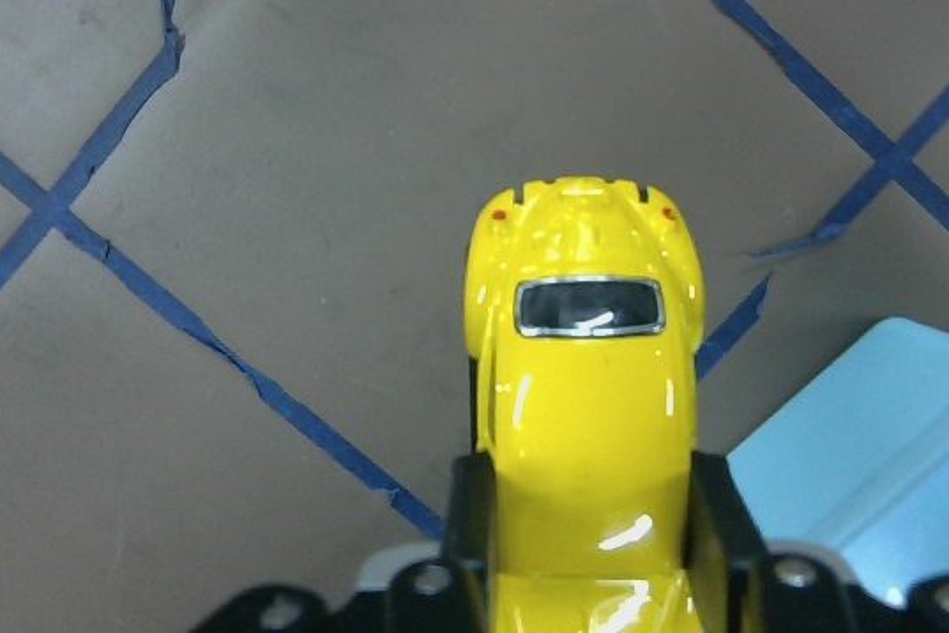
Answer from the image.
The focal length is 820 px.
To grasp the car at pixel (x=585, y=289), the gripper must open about 1.6 in.
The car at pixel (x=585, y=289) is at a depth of 5.9 in.
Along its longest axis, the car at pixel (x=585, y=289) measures 2.9 in.
